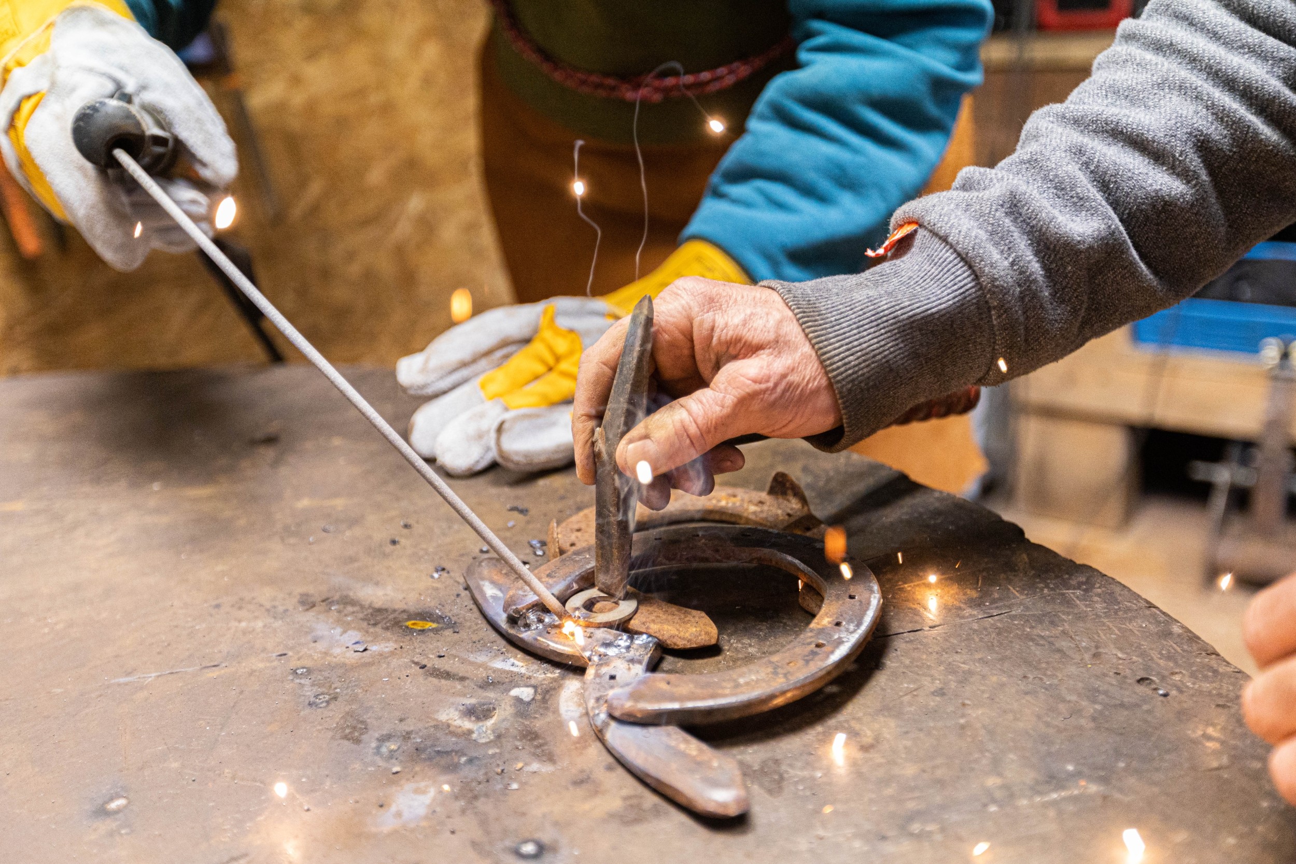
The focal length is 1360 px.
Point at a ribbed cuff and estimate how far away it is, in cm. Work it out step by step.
Location: (893, 333)
Opposite edges: (807, 439), (973, 273)
Size in the image = √((973 - 807)² + (439 - 273)²) = 235 px
True size ≈ 8.5 cm
Depth = focal length · true size / size in the image = 1360 · 8.5 / 235 = 49.2 cm
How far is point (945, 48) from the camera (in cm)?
62.4
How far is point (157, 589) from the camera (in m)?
0.54
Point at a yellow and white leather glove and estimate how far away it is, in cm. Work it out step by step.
Location: (526, 372)
Opposite edges: (410, 444), (718, 248)
Size in the image = √((718 - 410)² + (444 - 248)²) = 365 px
True size ≈ 17.5 cm
Depth = focal length · true size / size in the image = 1360 · 17.5 / 365 = 65.2 cm
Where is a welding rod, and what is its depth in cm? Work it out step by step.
Location: (338, 381)
Opposite edges: (113, 148), (564, 618)
Size in the image = √((564 - 113)² + (618 - 148)²) = 651 px
True size ≈ 24.5 cm
Depth = focal length · true size / size in the image = 1360 · 24.5 / 651 = 51.2 cm
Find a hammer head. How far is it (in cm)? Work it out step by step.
Location: (604, 455)
Opposite edges: (604, 592), (641, 299)
Size in the image = √((641 - 604)² + (592 - 299)²) = 295 px
True size ≈ 10.4 cm
Depth = focal length · true size / size in the image = 1360 · 10.4 / 295 = 47.9 cm
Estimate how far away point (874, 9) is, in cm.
62.3
